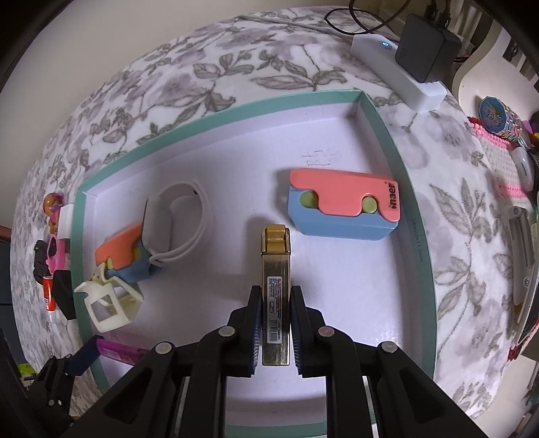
which direction does the gold lighter at column 276, row 236 need to be dragged to reach the white tray at column 373, row 291, right or left?
=> right
Compared with 1 in, is the gold lighter at column 276, row 236 wider? Answer yes or no.
=> No
